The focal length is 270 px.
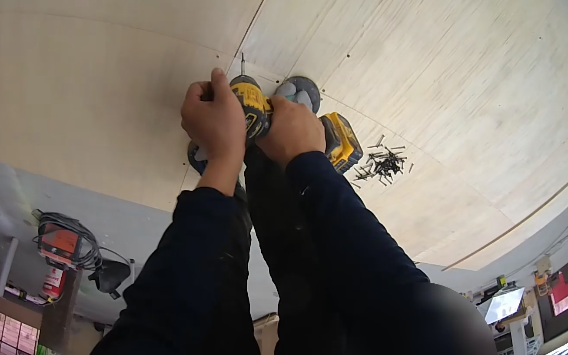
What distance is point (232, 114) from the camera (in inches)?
12.58

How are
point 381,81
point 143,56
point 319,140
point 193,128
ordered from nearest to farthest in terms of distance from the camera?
1. point 193,128
2. point 319,140
3. point 143,56
4. point 381,81

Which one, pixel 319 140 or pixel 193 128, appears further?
pixel 319 140

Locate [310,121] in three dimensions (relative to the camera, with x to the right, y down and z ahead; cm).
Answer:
(4.0, -8.2, 38.7)

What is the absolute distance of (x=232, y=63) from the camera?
1.783ft

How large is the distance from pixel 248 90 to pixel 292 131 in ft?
0.288

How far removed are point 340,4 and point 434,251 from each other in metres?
1.461

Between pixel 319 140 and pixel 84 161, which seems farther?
pixel 84 161

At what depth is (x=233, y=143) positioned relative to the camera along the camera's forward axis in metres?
0.322

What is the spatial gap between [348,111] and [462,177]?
61.1 cm

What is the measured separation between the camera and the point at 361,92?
2.041 feet

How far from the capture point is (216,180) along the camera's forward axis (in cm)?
31.5

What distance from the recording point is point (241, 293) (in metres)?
0.447

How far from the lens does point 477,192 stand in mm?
972

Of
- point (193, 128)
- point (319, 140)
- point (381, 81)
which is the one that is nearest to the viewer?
point (193, 128)

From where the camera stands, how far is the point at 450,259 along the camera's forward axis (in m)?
1.523

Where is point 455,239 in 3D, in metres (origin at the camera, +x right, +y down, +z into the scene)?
(1.010, 0.332, 1.305)

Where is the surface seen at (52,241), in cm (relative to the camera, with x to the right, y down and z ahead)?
(-119.1, 31.7, 97.8)

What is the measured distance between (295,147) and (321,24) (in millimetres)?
306

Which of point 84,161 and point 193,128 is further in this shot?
point 84,161

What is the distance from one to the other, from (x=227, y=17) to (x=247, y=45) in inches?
3.05

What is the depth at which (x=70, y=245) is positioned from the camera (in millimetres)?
1055

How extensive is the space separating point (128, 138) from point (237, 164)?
53.0 centimetres
